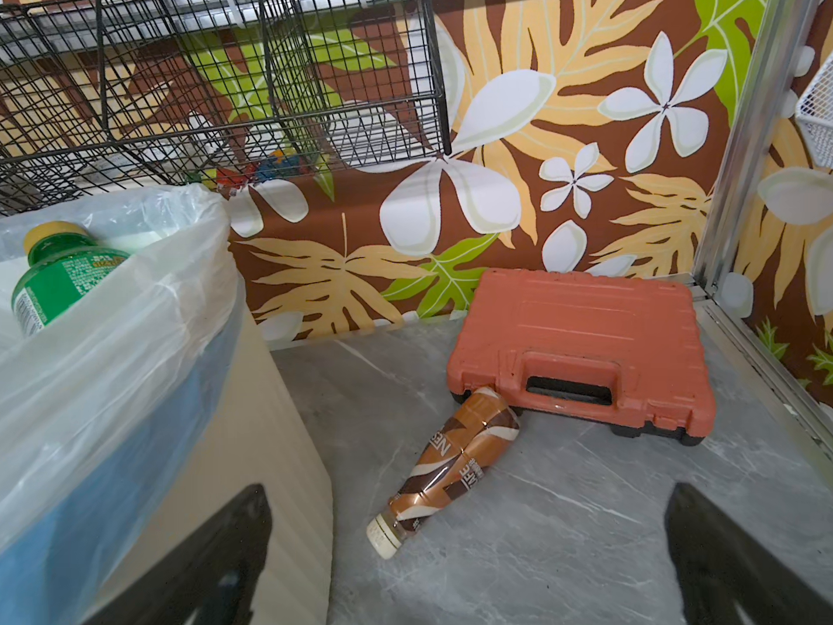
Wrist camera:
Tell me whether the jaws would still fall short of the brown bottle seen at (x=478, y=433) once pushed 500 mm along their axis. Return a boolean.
False
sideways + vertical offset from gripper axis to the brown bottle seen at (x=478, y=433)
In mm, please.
16 mm right, 197 mm down
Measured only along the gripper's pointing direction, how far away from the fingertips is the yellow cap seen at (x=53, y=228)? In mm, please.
171 mm
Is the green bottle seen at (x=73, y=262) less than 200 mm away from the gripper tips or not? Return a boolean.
False
